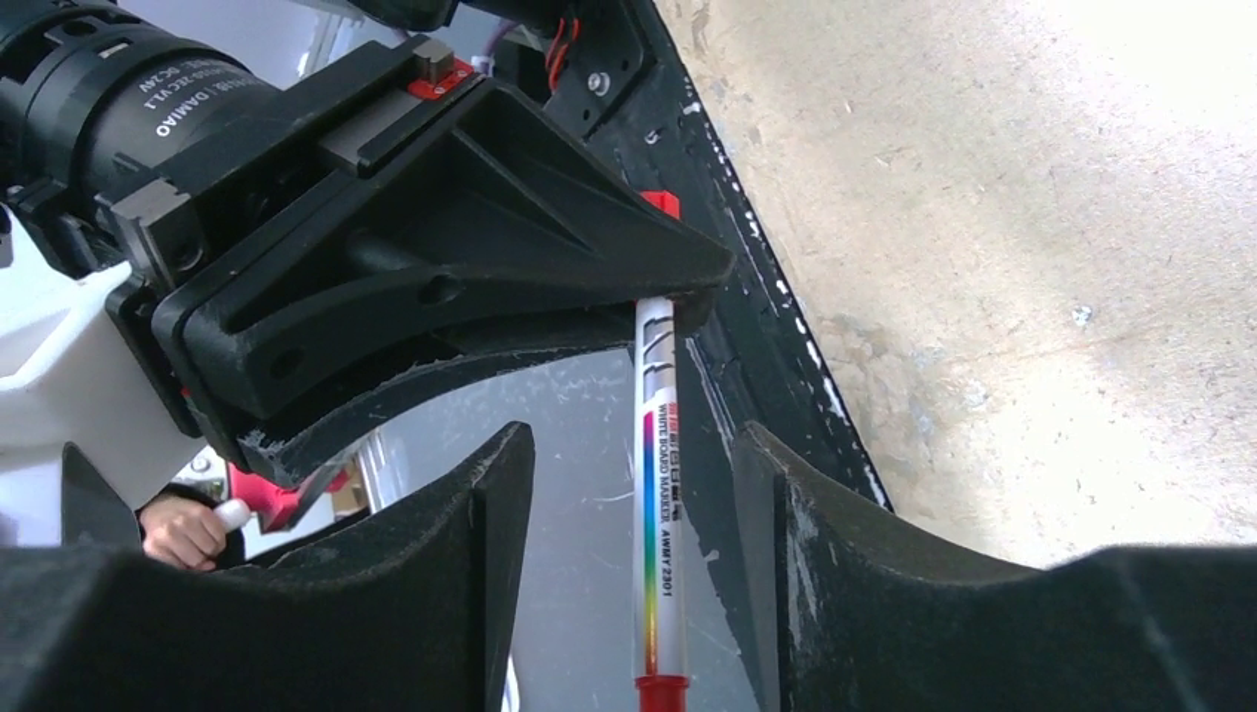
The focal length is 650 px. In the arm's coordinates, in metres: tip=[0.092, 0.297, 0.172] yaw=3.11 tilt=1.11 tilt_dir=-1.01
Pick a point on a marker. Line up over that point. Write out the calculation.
Marker: pixel (657, 491)
Going straight down, the gripper lands at: (936, 436)
Offset right in the image ~ 0.014 m, ignoring height (the point only appears left of the landing spot because of the viewpoint)
Offset up in the image ~ -0.001 m
Image right, in the arm's axes = (cos(yaw), sin(yaw)) = (cos(3.11), sin(3.11)) = (-1.000, 0.032)
Image up, in the arm's axes = (-sin(yaw), cos(yaw)) = (-0.032, -1.000)
Move = offset right * image right + offset up * image up = 0.014 * (-1.000, 0.032) + (-0.001) * (-0.032, -1.000) = (-0.014, 0.001) m
Target = tip + move = (0.092, 0.297) + (-0.014, 0.001) = (0.078, 0.298) m
Length of the move = sqrt((-0.014)**2 + 0.001**2) = 0.014 m
Already lined up (within 0.02 m)? 0.014 < 0.02, so yes
